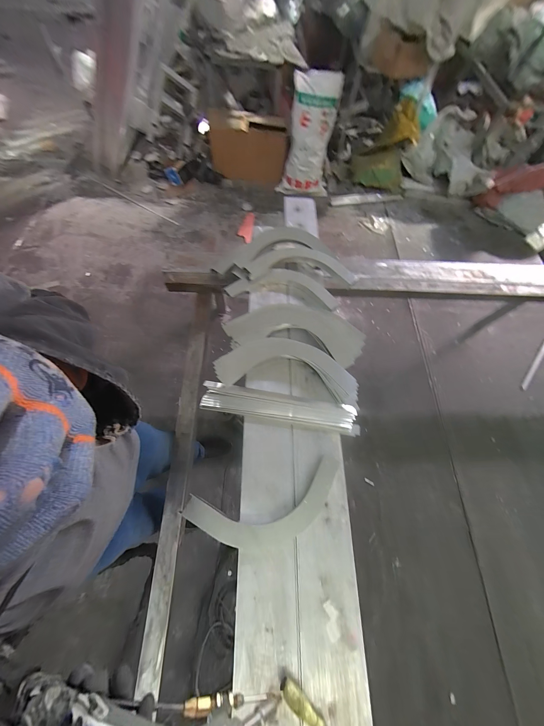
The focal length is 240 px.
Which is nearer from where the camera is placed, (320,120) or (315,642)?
(315,642)

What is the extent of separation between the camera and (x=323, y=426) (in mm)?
749

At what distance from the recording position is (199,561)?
1.112 metres

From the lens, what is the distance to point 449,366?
1.580m

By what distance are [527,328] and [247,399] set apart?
209.4 cm

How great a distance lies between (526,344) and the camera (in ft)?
5.408

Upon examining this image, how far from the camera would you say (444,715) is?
3.178 feet

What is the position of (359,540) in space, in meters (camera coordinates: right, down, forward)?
(0.421, 0.858, 1.158)

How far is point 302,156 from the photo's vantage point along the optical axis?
1.832m

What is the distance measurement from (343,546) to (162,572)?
20.09 inches

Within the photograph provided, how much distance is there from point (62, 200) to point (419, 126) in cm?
290.7

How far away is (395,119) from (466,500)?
9.006ft

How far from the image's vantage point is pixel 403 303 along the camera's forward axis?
169.5 centimetres

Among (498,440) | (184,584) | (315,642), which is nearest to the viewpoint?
(315,642)

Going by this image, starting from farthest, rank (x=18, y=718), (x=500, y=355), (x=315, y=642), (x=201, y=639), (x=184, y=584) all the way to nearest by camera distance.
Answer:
1. (x=500, y=355)
2. (x=184, y=584)
3. (x=201, y=639)
4. (x=315, y=642)
5. (x=18, y=718)

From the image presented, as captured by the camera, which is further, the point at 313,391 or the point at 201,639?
the point at 201,639

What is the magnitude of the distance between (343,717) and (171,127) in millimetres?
3213

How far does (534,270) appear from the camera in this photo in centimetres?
113.9

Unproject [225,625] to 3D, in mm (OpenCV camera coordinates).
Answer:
(-195, 1087, 993)

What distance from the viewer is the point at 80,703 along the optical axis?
26.5 cm

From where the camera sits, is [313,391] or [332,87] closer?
[313,391]

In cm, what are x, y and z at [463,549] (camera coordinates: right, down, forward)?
(90.5, 88.0, 113.3)

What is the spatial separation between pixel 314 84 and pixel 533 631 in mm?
3214
